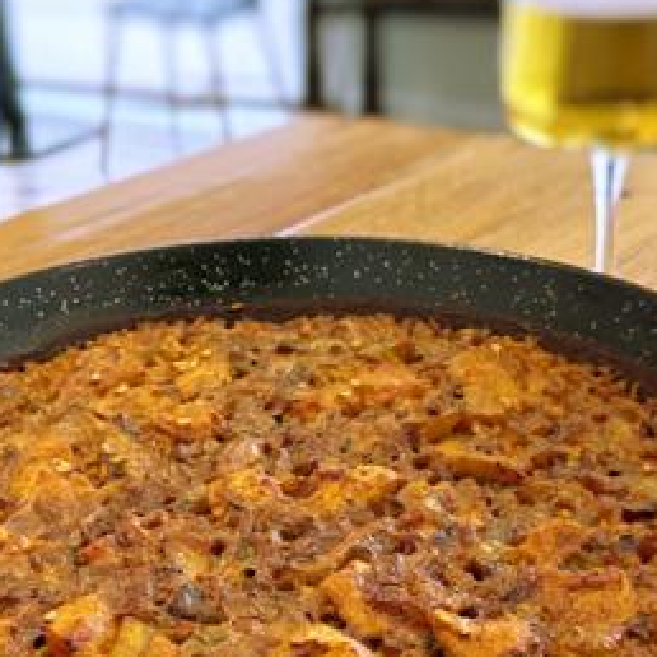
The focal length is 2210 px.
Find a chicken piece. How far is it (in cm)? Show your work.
Pixel: (487, 640)
Endpoints: (434, 635), (541, 648)
Apparent size = √((541 - 434)² + (648 - 635)²) = 108 px
Actual size ≈ 3.2 cm
Depth = focal length · actual size / apparent size = 2210 · 3.2 / 108 = 65.5 cm
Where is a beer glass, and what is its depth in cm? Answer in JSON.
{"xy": [622, 11], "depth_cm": 81.8}
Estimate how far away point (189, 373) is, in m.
0.825
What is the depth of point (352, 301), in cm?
87.5
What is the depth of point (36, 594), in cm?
70.1
